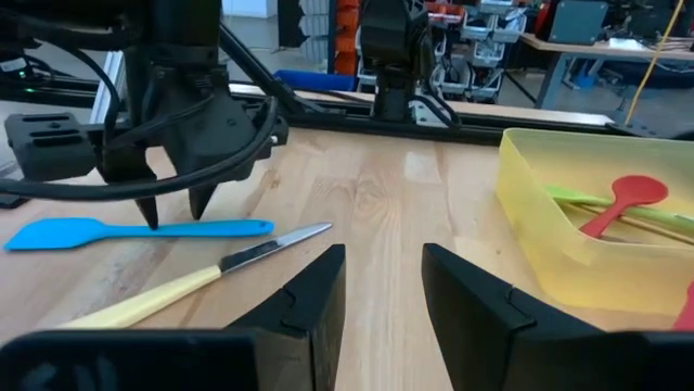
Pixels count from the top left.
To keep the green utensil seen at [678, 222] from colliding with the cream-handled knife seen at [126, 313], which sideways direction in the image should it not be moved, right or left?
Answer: Left.
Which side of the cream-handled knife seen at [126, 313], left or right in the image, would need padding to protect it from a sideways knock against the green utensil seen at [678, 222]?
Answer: Right.
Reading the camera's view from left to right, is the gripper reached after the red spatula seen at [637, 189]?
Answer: No.
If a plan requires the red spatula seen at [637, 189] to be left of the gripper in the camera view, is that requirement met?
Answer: No.
